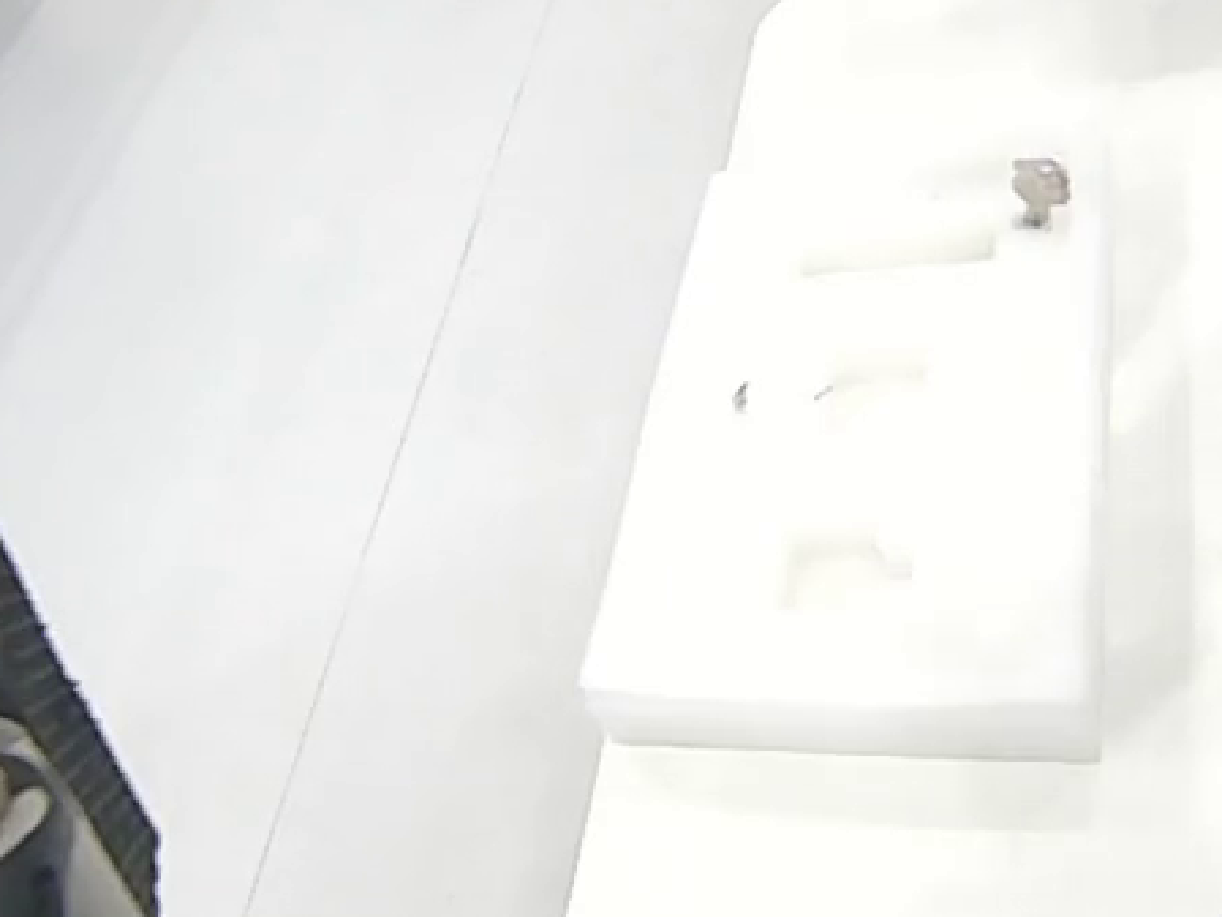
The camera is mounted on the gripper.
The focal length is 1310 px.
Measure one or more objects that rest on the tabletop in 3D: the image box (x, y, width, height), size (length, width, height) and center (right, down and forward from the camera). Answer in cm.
white foam block: [582, 122, 528, 637]; [29.7, 19.6, 4.0]; [11.7, -1.2, 57.1] cm

